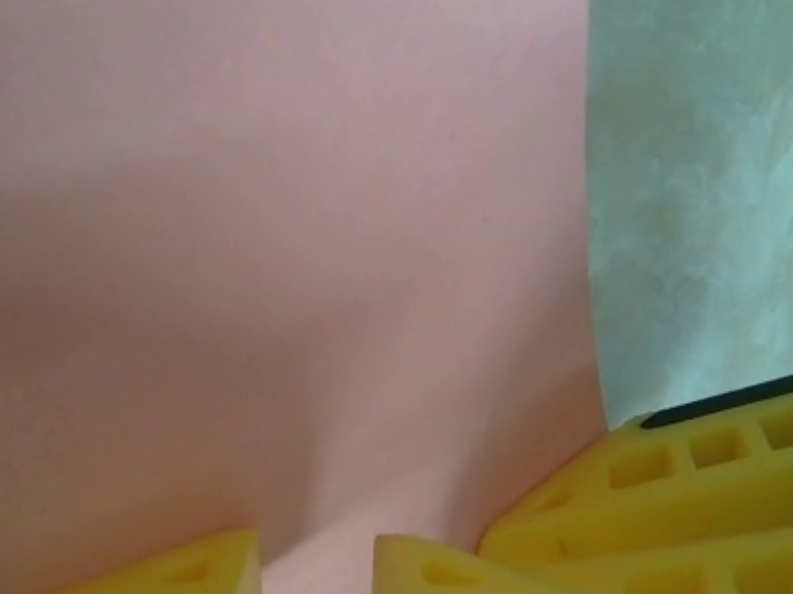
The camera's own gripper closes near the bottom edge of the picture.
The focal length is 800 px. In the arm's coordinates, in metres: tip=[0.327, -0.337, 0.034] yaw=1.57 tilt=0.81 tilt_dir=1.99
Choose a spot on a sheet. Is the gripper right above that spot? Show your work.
Sheet: at (183, 151)
Where the gripper would land: (281, 550)
Offset right in the image ≈ -0.011 m
Offset up in the image ≈ 0.048 m
Image right, in the arm's axes = (cos(yaw), sin(yaw)) = (cos(1.57), sin(1.57)) = (0.001, 1.000)
Image up, in the arm's axes = (-sin(yaw), cos(yaw)) = (-1.000, 0.001)
Move = offset right × image right + offset up × image up = -0.011 × (0.001, 1.000) + 0.048 × (-1.000, 0.001) = (-0.048, -0.011) m
Target = tip + move = (0.327, -0.337) + (-0.048, -0.011) = (0.279, -0.348) m
Distance to move = √((-0.048)² + (-0.011)²) = 0.049 m
Lined up (within 0.02 m)? 0.049 ≥ 0.02, so no
